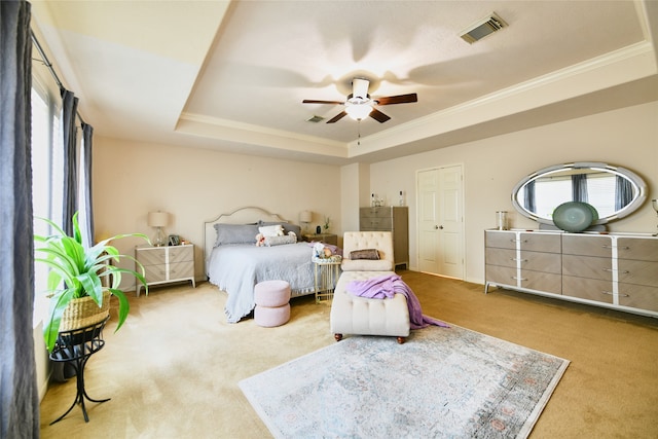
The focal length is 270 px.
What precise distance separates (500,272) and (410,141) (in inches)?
101

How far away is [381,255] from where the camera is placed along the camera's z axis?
4.13 m

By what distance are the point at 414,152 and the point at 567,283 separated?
133 inches

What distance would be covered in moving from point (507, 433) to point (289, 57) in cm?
341

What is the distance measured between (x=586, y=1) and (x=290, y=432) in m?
3.67

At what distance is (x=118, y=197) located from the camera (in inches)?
179

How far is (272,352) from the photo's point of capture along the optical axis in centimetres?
257

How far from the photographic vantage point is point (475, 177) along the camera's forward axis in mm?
4934

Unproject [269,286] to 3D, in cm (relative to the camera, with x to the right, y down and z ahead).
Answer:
(-70, 79, 325)

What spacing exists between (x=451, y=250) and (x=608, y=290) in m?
2.28

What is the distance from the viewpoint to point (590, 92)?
9.63ft

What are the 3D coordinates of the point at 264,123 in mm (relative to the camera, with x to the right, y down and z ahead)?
(-1108, -1648, 4707)

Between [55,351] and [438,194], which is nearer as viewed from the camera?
[55,351]

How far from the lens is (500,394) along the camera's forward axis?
6.38 ft

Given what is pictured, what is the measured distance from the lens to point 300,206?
21.5ft

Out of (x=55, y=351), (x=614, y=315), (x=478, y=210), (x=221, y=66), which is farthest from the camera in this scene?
(x=478, y=210)

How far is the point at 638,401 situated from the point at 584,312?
1.98 meters

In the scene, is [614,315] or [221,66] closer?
[221,66]

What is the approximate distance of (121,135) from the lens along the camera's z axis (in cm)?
438

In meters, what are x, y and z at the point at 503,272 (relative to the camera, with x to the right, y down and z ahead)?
(2.64, 0.81, 4.14)

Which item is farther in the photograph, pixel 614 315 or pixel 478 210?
pixel 478 210

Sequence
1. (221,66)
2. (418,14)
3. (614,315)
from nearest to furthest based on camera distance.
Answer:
1. (418,14)
2. (221,66)
3. (614,315)

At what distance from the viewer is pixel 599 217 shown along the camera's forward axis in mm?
3604
